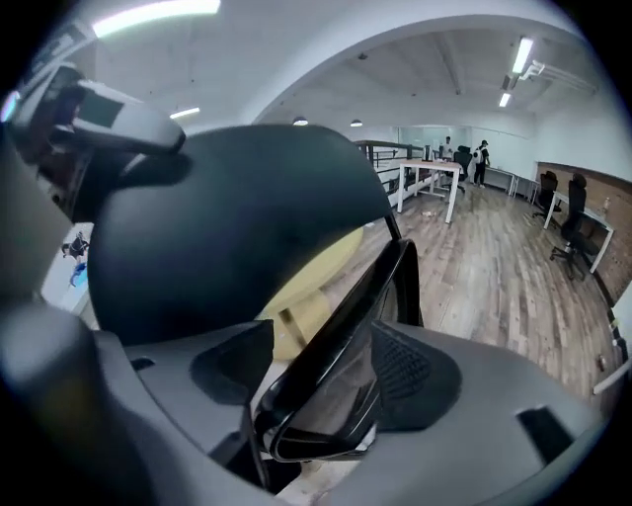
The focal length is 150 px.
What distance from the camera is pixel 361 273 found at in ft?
3.883

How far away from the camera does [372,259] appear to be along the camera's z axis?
130.5 cm
